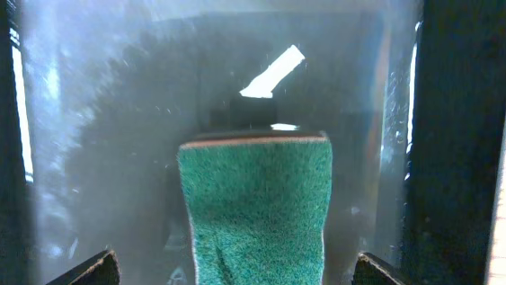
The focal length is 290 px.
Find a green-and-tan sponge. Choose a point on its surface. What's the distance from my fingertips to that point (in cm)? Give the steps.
Where the fingertips would meet: at (234, 267), depth: about 9.5 cm
Green-and-tan sponge: at (256, 180), depth: about 10.4 cm
Ahead = object depth - fingertip depth = 10.4 - 9.5 = 0.9 cm
Right of the fingertips: about 0.8 cm
Down from the fingertips: about -2.8 cm
Distance = sqrt(ahead^2 + right^2 + down^2) = sqrt(0.9^2 + 0.8^2 + (-2.8)^2) = 3.0 cm
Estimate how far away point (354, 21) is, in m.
0.123
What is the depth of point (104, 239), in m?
0.139
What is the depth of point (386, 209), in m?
0.134
